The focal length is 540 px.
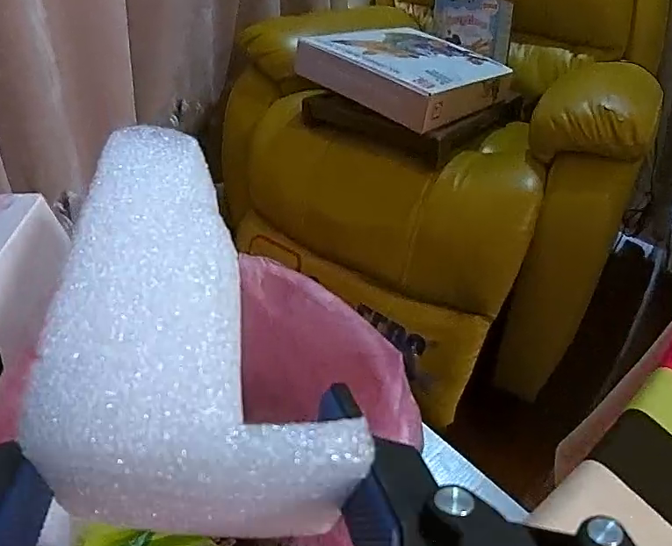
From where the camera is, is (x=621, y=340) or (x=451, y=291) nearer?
(x=451, y=291)

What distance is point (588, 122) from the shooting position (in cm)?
77.9

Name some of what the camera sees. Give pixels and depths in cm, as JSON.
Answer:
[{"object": "armchair", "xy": [441, 213], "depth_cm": 89.0}]

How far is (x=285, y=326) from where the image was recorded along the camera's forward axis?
274mm

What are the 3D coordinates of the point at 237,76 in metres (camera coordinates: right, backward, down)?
(-0.233, -1.296, -0.497)

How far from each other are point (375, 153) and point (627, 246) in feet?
3.941

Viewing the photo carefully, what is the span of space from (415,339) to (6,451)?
0.898m

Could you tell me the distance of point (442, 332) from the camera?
0.927 metres

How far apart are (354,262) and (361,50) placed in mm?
395

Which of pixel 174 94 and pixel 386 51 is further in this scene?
pixel 174 94

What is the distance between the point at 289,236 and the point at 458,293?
36.9 cm

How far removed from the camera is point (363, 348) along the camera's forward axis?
23.8 cm

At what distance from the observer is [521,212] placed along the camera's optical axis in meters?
0.840

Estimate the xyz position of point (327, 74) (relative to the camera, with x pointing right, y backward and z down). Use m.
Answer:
(-0.004, -0.946, -0.359)

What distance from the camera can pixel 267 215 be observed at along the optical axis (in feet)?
3.635

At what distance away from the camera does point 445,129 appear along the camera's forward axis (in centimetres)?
91.7

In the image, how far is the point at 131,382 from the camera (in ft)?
0.294

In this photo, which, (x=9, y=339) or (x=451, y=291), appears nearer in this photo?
(x=9, y=339)
